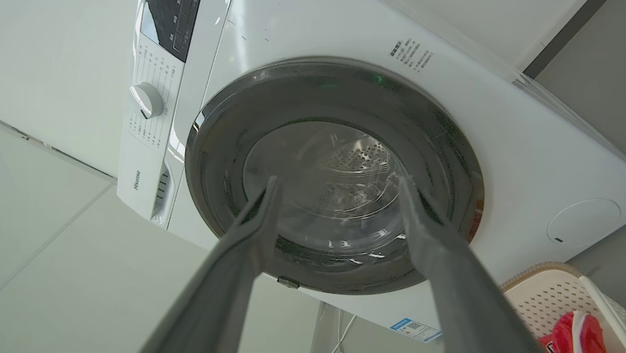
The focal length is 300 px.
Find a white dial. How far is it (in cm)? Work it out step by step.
Pixel: (146, 97)
Edge pixels: (140, 84), (154, 116)
Size in pixels = √((154 − 140)² + (116 − 84)²) = 35 px
Physical size ≈ 5.2 cm
Distance from the camera = focal length × physical size ÷ size in pixels = 300 × 5.2 ÷ 35 = 44.6 cm
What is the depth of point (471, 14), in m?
0.84
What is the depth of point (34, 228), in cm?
129.2
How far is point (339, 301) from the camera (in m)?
0.72
